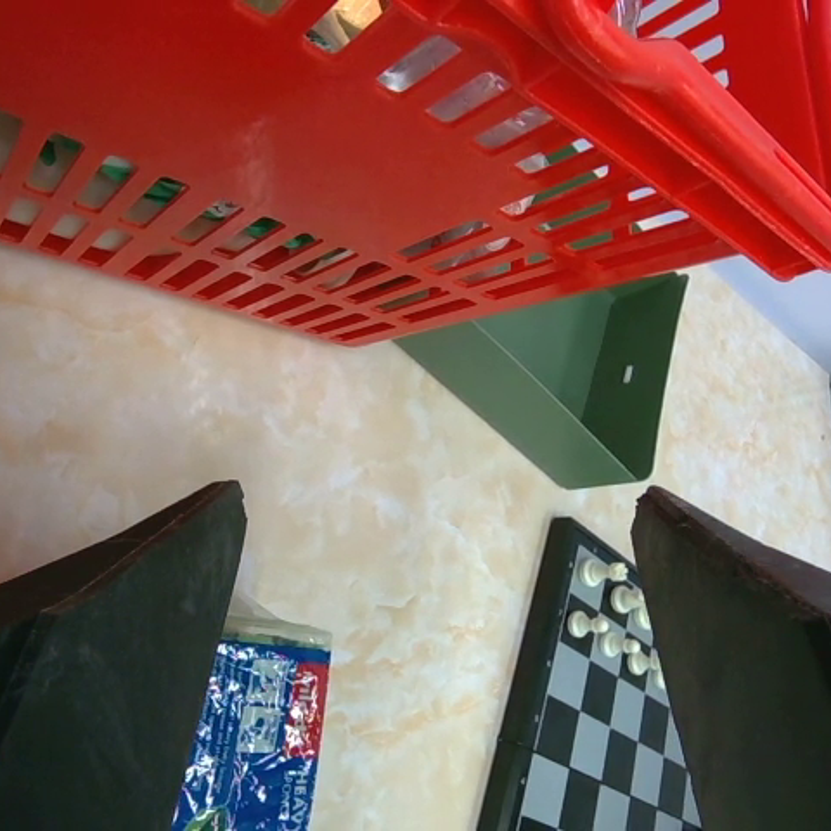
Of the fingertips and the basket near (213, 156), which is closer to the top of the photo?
The basket near (213, 156).
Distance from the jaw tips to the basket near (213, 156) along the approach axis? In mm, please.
95 mm.
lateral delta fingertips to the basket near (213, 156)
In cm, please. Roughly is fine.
Left: 6 cm.
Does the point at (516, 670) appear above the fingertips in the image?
No.
